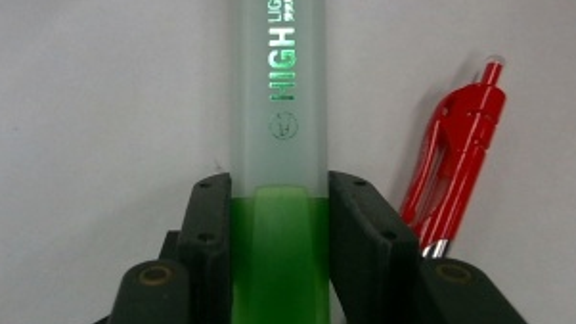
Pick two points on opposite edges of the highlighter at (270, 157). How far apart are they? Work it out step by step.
Real size ≈ 2.0 cm
Opposite edges: (232, 157), (324, 157)
Apparent size = 324 − 232 = 92 px
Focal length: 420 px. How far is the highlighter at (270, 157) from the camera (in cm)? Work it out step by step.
Distance from the camera = focal length × real size ÷ apparent size = 420 × 2.0 ÷ 92 = 9.1 cm
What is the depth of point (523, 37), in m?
0.125
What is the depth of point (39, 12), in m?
0.119
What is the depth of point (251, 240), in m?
0.085
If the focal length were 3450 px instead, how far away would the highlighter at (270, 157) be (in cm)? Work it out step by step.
Distance from the camera = focal length × real size ÷ apparent size = 3450 × 2.0 ÷ 92 = 75.0 cm
